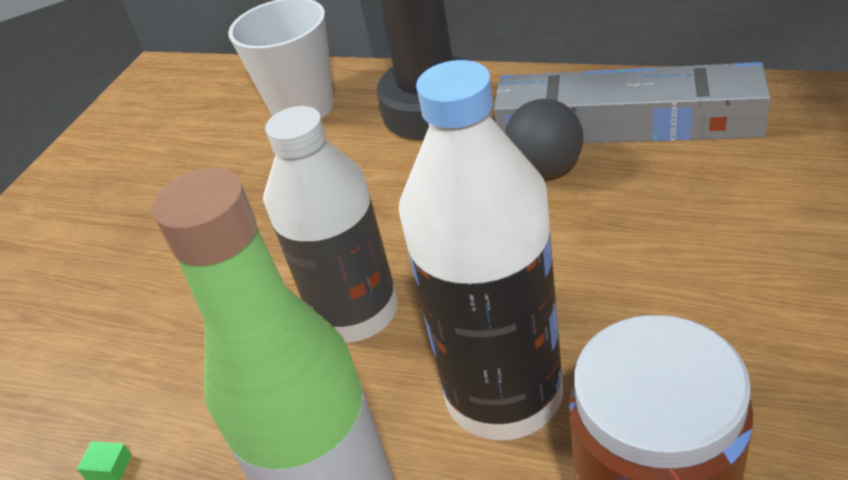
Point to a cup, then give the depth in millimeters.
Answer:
(289, 61), 661 millimeters

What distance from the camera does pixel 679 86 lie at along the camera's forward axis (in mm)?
604

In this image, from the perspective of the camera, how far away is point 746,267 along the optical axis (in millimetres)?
515

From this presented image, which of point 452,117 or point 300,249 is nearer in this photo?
point 452,117

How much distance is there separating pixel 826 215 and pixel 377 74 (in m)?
0.40

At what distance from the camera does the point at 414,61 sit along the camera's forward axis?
0.63 meters

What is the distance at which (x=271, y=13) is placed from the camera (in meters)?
0.71

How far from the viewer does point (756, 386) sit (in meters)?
0.45

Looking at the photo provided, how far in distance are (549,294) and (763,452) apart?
0.14m

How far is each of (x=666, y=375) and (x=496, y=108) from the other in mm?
335

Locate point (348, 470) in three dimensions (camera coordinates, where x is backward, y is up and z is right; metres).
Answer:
(-0.343, -0.095, -0.031)

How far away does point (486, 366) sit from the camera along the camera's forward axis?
0.41 meters

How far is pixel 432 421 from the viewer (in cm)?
47.0

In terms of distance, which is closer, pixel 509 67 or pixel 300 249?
pixel 300 249

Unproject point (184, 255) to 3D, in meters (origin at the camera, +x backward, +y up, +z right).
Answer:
(-0.270, -0.005, -0.078)

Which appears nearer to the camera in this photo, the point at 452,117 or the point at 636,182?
the point at 452,117

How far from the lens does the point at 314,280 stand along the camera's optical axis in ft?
1.60

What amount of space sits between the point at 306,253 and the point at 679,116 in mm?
299
